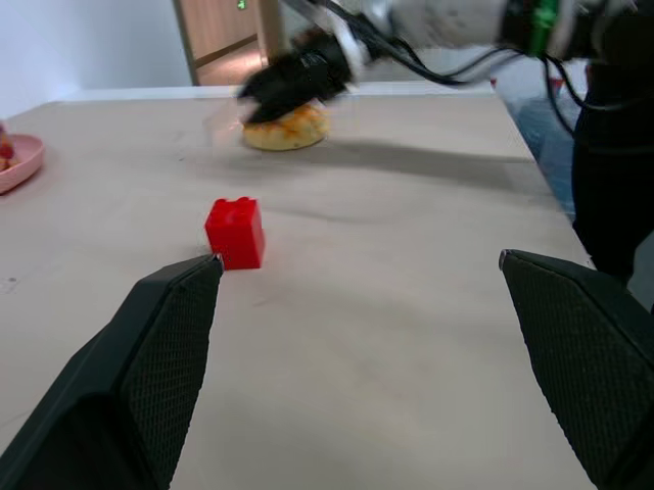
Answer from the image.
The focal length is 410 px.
camera to pixel (514, 284) distance pls
Answer in cm. No need to be exact. Number only.
Answer: 10
checking depth order, pixel (568, 251) or the round yellow bun at pixel (286, 127) nearer the camera?
Answer: pixel (568, 251)
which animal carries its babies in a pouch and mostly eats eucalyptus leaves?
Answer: a koala
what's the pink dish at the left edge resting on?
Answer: it's resting on the pale tabletop.
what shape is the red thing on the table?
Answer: it's a small block, roughly like a cube.
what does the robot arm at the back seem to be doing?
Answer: it seems to be reaching for or handling the round yellowish bread-like item on the table.
